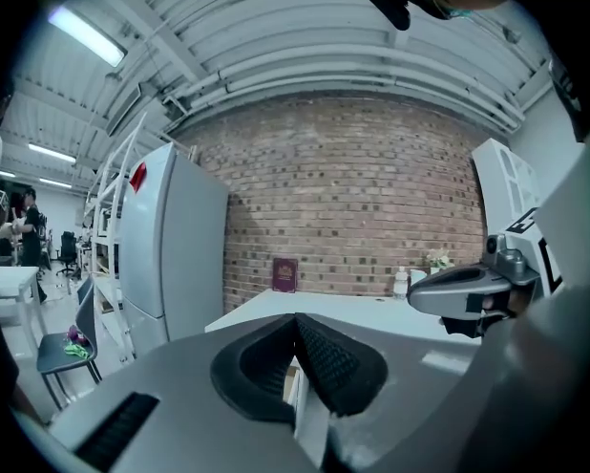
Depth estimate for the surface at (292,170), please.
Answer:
The surface at (292,170) is at a depth of 101.6 centimeters.
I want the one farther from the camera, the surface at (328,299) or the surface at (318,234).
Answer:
Of the surface at (328,299) and the surface at (318,234), the one with the larger depth is the surface at (318,234).
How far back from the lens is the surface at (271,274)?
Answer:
Seen from the camera, the surface at (271,274) lies at a depth of 98.9 centimeters.
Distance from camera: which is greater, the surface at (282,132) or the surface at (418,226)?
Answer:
Ranking the surface at (282,132) and the surface at (418,226) by depth, the farther comes out as the surface at (282,132).
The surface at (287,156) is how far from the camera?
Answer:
The z-distance from the camera to the surface at (287,156) is 103.3 centimeters.
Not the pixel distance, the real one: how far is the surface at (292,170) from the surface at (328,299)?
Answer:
Between the surface at (292,170) and the surface at (328,299), the distance is 92.0 centimeters.
